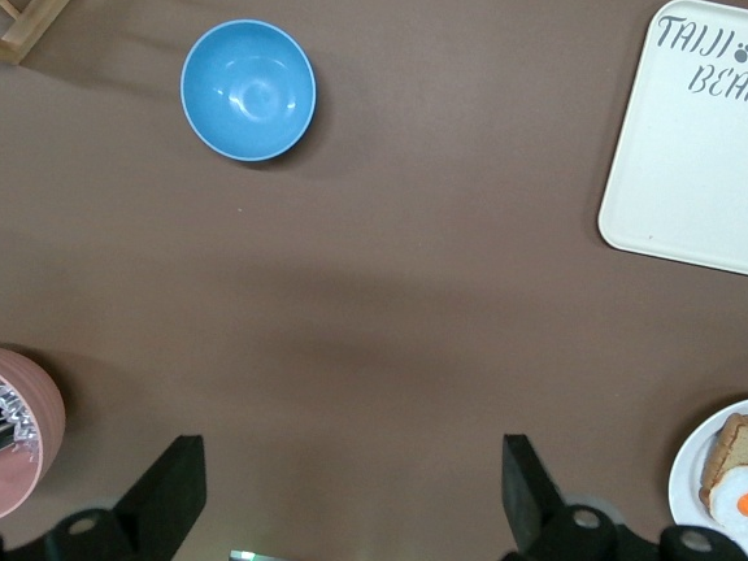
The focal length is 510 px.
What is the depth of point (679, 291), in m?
0.569
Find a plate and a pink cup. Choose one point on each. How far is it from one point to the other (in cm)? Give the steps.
Plate: at (701, 191), depth ≈ 54.8 cm
Pink cup: at (3, 479), depth ≈ 57.4 cm
Offset across the image ≈ 85.3 cm
Depth offset = 57.4 - 54.8 = 2.6 cm
Distance = sqrt(offset across the image^2 + depth offset^2) = sqrt(85.3^2 + 2.6^2) = 85.3 cm
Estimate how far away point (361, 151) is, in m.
0.553
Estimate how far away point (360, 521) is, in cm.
62.8
